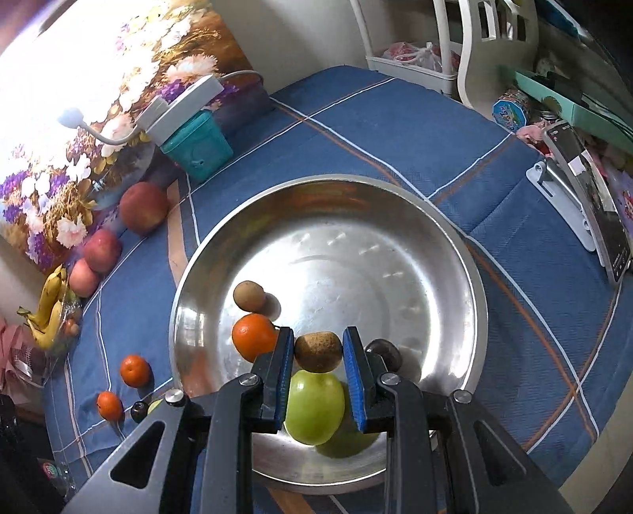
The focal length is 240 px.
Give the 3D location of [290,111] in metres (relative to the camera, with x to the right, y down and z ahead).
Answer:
(-0.039, -0.258, 0.327)

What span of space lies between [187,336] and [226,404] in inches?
5.76

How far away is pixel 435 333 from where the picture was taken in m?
0.146

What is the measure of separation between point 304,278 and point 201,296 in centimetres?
9.5

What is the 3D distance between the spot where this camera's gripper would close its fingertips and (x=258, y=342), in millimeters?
48

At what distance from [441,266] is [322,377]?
0.350ft

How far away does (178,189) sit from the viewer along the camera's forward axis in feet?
1.087

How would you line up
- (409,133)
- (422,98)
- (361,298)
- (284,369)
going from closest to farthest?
1. (284,369)
2. (361,298)
3. (409,133)
4. (422,98)

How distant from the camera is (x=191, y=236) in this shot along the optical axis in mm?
254

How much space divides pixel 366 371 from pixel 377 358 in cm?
1.1

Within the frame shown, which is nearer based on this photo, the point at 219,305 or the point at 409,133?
the point at 219,305

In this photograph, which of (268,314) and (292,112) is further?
(292,112)

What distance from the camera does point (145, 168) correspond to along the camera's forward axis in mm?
307

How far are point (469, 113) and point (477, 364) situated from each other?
315mm

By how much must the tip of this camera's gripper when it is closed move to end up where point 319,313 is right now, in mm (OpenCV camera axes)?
(2, -5, 54)

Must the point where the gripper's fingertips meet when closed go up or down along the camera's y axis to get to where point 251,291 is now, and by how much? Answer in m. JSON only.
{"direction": "up", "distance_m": 0.021}

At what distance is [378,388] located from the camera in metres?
0.076

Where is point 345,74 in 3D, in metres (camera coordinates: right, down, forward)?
(0.059, -0.380, 0.351)

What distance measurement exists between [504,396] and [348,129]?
317 mm

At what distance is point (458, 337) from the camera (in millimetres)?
129

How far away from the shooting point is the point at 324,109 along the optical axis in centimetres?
30.2

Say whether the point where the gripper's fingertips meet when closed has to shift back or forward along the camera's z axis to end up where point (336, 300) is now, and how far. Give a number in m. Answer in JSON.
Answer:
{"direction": "forward", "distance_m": 0.054}

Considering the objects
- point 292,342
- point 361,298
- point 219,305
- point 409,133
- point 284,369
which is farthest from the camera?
point 409,133

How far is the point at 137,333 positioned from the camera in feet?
0.759

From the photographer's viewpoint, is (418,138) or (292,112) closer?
(418,138)

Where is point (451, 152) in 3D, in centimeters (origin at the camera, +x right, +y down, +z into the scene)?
(14.5, -12.8, 20.7)

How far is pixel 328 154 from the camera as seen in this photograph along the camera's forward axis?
0.826 feet
